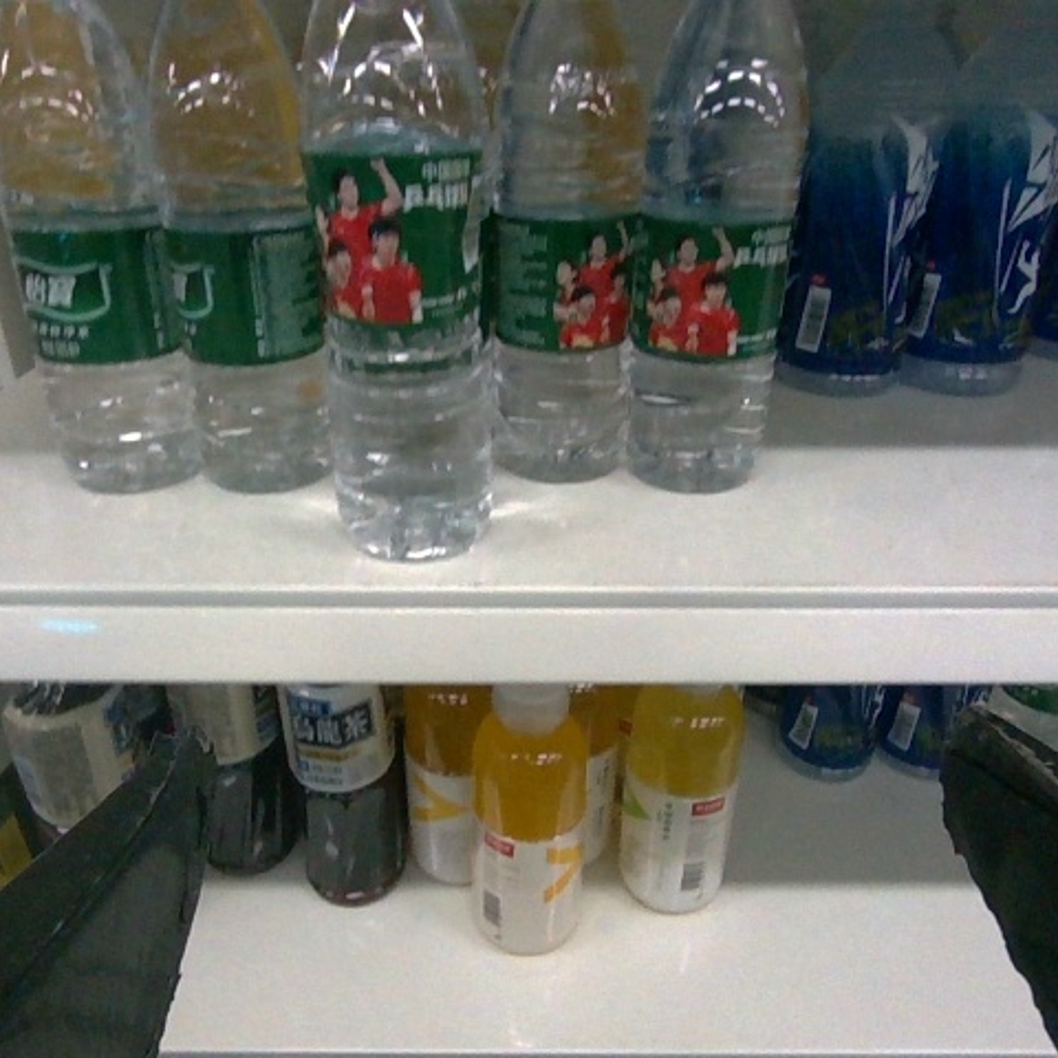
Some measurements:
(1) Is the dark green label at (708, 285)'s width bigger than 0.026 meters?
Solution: yes
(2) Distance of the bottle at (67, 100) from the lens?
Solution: 0.329 meters
